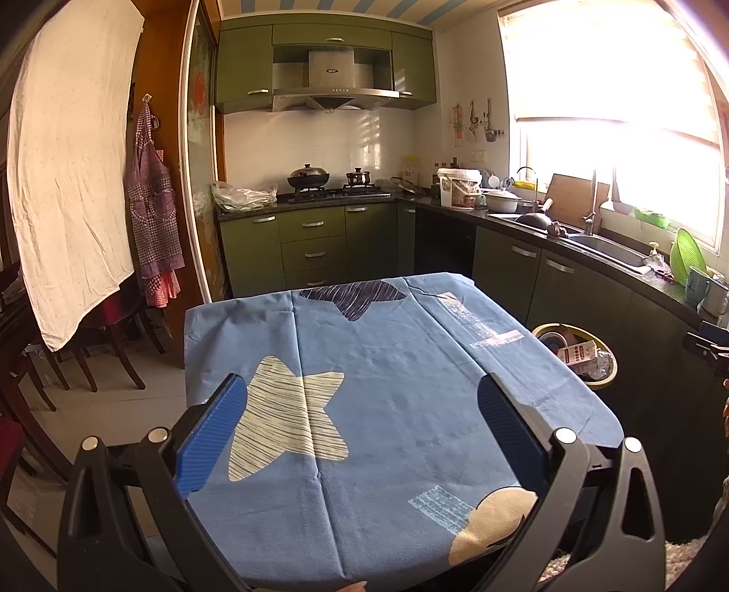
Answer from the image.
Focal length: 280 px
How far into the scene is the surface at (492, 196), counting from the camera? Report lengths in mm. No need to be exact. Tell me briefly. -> Roughly 1370 mm.
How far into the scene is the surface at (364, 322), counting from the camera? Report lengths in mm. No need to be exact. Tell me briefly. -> Roughly 536 mm.
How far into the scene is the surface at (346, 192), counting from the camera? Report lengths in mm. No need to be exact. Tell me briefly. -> Roughly 2085 mm.
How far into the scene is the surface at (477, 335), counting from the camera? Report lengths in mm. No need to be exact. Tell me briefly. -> Roughly 484 mm.
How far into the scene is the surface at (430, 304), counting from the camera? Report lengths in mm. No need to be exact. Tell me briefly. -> Roughly 592 mm.
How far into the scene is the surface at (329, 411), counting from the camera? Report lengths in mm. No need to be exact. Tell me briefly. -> Roughly 343 mm.
